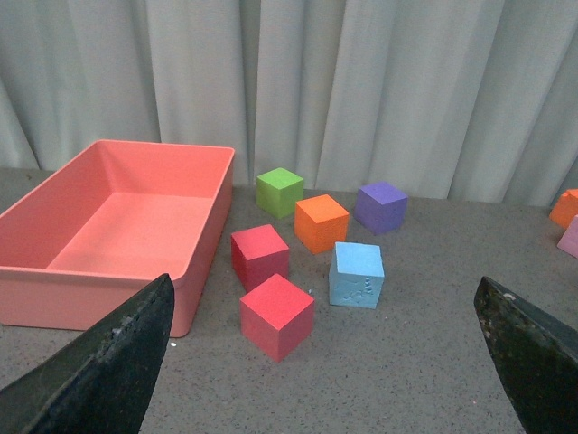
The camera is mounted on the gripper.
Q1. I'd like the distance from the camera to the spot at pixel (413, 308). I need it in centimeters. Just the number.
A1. 47.1

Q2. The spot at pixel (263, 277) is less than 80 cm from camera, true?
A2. yes

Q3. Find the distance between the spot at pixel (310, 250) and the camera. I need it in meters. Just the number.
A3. 0.561

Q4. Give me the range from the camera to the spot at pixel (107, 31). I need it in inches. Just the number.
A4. 22.9

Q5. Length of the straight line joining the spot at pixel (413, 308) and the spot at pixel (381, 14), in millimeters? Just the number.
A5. 437

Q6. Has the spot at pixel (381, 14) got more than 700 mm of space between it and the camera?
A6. no

